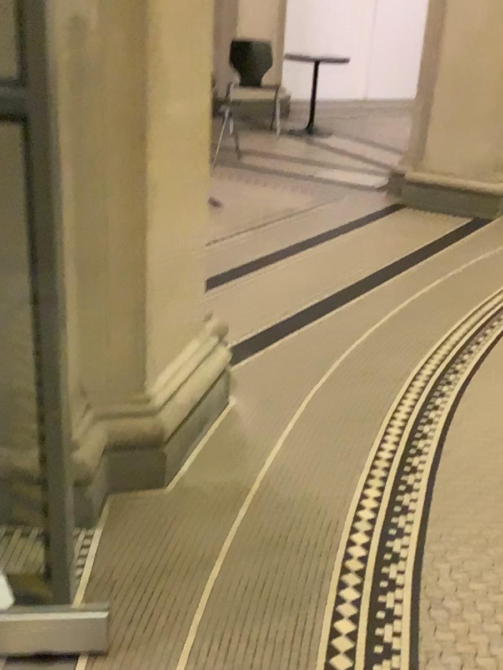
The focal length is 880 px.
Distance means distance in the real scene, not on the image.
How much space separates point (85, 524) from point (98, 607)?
199 millimetres

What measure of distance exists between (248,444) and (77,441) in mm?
825

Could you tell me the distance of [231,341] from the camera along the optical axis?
369 cm

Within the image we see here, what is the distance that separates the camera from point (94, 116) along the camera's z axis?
227cm

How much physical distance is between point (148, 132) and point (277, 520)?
112cm

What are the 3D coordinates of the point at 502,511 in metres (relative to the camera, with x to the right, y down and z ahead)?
(0.73, 0.52, 2.55)

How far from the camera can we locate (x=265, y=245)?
16.4ft

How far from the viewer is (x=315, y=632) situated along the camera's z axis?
2023 mm

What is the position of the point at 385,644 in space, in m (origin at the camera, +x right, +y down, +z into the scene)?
(0.31, 0.71, 2.00)

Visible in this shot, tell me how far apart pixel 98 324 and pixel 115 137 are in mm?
503

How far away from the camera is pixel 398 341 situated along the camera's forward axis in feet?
12.5

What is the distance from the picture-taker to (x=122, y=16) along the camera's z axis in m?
2.24

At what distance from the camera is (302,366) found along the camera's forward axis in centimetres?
350

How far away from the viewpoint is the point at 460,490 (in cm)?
266

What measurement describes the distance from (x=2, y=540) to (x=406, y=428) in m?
1.43

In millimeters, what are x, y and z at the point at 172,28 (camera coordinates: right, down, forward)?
(-208, -815, 2412)

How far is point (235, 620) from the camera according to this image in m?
2.04
